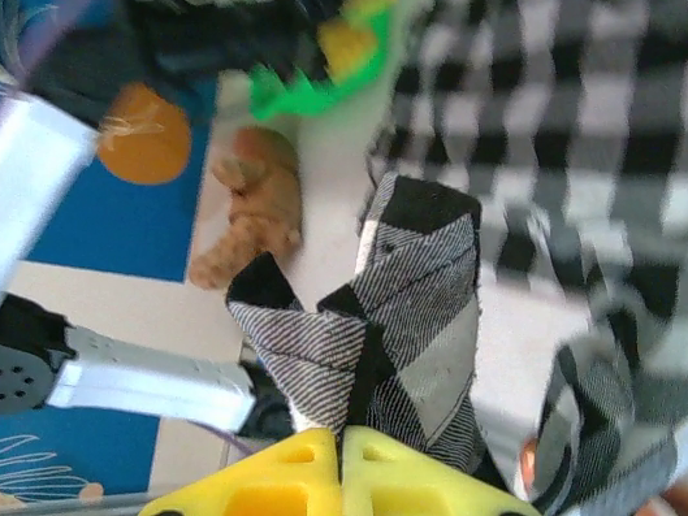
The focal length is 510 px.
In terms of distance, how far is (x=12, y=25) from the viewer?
68.3 cm

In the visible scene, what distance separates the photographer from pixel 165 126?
816 millimetres

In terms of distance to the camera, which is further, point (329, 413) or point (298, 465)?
point (329, 413)

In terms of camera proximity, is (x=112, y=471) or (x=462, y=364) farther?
(x=112, y=471)

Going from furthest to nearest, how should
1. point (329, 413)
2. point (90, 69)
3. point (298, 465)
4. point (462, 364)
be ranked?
point (90, 69) → point (462, 364) → point (329, 413) → point (298, 465)

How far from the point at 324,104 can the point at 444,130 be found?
0.827ft

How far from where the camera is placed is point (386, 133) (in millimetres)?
664

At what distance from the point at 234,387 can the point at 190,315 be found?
14.23 inches

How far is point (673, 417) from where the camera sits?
0.324 meters

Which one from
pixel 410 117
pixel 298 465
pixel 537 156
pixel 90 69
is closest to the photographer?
pixel 298 465

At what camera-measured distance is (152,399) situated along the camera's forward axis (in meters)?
0.480

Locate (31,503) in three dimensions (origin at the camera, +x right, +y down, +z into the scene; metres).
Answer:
(-0.464, 0.365, 0.733)

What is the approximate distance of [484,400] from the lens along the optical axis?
475mm

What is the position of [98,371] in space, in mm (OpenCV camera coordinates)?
(-215, 99, 438)

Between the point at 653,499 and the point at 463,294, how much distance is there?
0.957ft

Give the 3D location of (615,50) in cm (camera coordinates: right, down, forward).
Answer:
(22.4, -17.1, 42.6)

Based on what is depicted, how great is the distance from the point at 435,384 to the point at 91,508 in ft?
2.802

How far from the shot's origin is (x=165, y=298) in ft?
2.723

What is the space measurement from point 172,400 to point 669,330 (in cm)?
42.4

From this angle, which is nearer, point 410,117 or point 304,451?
point 304,451

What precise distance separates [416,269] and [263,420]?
48.1cm

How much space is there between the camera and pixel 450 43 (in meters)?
0.594

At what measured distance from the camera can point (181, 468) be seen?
86.2 cm
